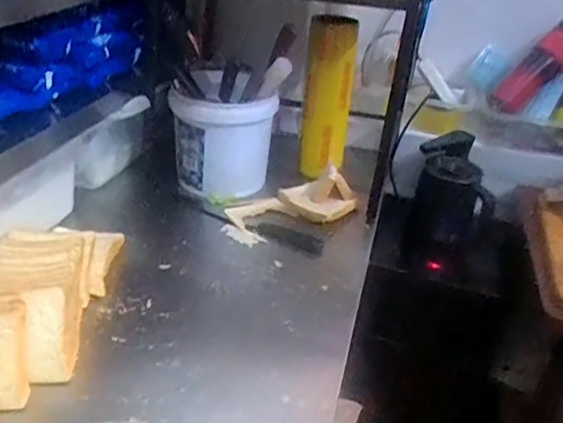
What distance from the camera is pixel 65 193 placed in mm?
988

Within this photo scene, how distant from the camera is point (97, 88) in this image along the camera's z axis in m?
1.008

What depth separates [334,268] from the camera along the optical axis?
36.72 inches

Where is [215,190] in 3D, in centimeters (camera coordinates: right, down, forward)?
(-12.2, -4.0, 110.5)

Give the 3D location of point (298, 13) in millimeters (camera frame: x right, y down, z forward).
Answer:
(31, -362, 1084)

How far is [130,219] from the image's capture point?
1141mm

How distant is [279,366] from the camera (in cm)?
73.8

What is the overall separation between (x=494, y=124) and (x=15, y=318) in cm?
100.6

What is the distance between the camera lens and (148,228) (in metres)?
1.115

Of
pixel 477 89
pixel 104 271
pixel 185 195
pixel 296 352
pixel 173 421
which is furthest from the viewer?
pixel 477 89

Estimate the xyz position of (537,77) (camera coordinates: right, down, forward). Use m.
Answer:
(0.602, -0.314, 1.397)

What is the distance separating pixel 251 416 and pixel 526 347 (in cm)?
66.4

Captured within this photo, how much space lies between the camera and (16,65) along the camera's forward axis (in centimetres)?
86.9

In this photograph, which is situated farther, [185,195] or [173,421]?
[185,195]

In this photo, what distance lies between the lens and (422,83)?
1300 millimetres

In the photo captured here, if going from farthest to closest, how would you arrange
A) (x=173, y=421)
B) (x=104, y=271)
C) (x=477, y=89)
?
(x=477, y=89) > (x=104, y=271) > (x=173, y=421)

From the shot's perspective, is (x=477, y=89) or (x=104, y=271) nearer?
(x=104, y=271)

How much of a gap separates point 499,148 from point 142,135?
77.3cm

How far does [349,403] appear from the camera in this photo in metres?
1.314

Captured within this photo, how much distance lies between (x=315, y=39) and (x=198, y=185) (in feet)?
1.127

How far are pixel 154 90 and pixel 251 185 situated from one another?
0.249 meters

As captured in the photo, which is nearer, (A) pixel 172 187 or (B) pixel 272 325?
(B) pixel 272 325

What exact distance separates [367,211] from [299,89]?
32.0 centimetres
